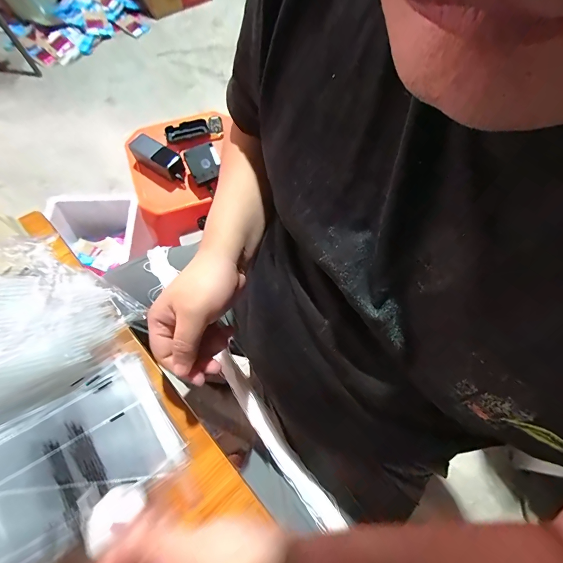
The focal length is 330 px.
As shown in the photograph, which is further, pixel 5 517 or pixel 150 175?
pixel 150 175

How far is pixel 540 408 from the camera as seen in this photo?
185mm

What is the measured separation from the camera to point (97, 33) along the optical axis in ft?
6.263

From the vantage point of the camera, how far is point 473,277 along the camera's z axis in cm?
19.7

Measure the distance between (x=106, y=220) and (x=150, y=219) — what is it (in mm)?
560

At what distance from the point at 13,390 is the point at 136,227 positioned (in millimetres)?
782

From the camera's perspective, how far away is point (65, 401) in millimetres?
354

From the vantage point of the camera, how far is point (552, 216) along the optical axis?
16.0 cm

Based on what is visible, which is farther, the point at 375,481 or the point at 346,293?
the point at 375,481

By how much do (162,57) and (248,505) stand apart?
225.2cm

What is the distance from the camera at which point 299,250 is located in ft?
0.958

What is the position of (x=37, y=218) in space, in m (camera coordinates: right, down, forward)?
(-0.351, -0.091, 0.469)

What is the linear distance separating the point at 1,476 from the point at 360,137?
447 mm

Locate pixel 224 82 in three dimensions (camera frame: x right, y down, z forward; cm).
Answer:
(-30.0, -104.2, 171.0)

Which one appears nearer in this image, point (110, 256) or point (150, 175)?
point (150, 175)

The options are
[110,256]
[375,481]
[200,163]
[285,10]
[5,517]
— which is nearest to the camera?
[285,10]

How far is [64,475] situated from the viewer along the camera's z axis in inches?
12.81

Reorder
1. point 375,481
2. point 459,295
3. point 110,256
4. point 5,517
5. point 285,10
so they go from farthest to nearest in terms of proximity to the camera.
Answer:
point 110,256 > point 375,481 > point 5,517 > point 285,10 > point 459,295

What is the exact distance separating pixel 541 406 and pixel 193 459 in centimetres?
31.1

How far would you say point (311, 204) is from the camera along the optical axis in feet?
0.881

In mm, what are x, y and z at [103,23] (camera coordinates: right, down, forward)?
(-1062, -1545, 1952)

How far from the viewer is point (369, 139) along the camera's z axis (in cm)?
21.8

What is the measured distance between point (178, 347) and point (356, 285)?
173mm
